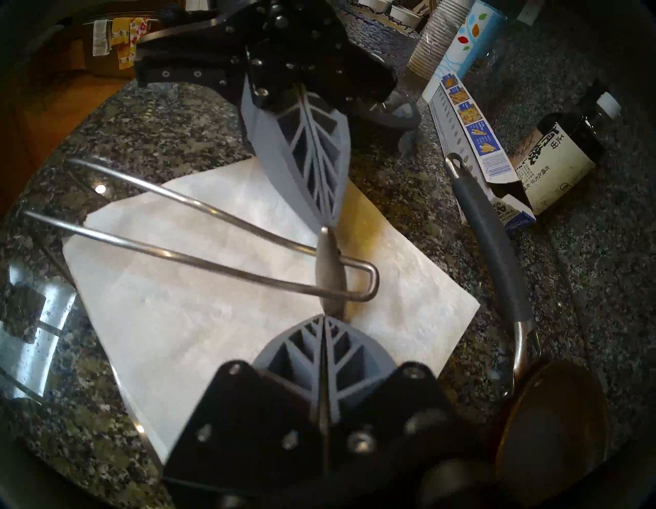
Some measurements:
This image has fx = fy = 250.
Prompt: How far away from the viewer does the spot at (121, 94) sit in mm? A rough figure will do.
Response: 229 mm.

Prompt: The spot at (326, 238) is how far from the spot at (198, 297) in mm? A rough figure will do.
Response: 63 mm.

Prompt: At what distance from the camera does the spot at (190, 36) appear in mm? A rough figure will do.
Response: 95 mm.

